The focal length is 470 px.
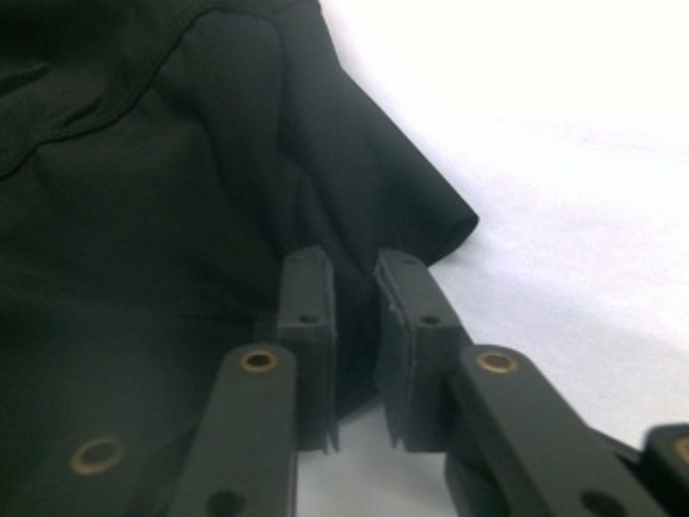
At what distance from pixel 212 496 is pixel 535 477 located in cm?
3.3

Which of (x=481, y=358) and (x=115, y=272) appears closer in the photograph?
(x=481, y=358)

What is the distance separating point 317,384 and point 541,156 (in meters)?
0.113

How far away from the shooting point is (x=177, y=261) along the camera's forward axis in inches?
5.81

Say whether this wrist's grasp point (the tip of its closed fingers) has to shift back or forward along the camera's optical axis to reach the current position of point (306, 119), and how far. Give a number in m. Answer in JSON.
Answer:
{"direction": "forward", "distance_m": 0.036}

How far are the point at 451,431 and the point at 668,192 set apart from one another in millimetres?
110

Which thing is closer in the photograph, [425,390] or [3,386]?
[425,390]

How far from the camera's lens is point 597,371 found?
0.410ft

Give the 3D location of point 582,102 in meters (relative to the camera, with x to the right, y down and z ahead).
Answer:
(0.075, -0.050, 0.155)

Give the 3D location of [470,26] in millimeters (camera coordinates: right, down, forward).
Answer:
(45, -84, 173)

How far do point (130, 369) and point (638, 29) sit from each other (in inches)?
7.61

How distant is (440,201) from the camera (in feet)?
0.426

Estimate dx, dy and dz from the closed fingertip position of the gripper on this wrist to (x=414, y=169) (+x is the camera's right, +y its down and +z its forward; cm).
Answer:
(1.9, -3.1, 1.9)

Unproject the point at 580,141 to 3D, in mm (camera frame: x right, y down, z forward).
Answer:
(72, -36, 150)

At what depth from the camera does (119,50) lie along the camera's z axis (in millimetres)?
180

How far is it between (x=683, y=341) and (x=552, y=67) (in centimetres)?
9.4

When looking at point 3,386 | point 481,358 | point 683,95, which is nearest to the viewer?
point 481,358

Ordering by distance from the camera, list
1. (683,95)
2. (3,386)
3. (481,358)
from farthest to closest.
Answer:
(683,95)
(3,386)
(481,358)

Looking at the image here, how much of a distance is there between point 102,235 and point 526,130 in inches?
5.66

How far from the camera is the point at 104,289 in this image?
5.64 inches

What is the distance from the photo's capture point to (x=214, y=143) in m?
0.159

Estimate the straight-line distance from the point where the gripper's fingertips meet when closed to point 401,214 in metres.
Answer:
0.033

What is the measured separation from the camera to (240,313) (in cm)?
14.2

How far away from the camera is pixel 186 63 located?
0.169 metres

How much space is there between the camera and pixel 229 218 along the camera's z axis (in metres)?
0.152

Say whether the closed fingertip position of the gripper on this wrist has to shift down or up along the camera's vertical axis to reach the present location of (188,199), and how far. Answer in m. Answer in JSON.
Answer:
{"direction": "up", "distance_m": 0.026}
